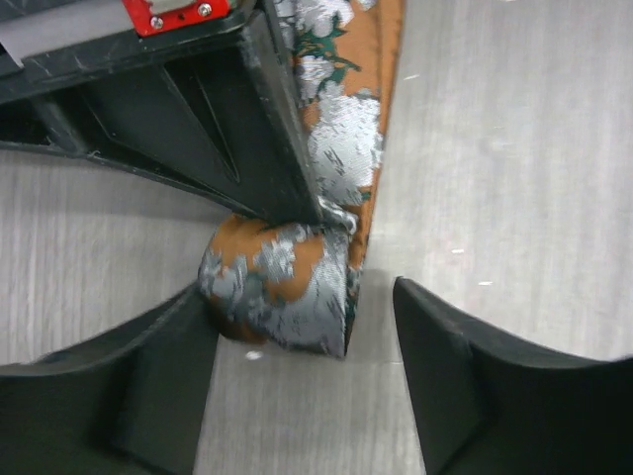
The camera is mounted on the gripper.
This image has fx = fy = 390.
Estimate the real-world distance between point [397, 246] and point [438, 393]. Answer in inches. 3.0 inches
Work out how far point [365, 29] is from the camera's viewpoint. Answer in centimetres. 14.9 centimetres
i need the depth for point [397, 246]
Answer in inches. 6.4 inches
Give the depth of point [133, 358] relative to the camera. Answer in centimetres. 7.4 centimetres
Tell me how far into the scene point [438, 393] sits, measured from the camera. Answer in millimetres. 97 millimetres
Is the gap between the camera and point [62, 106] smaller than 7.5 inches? yes
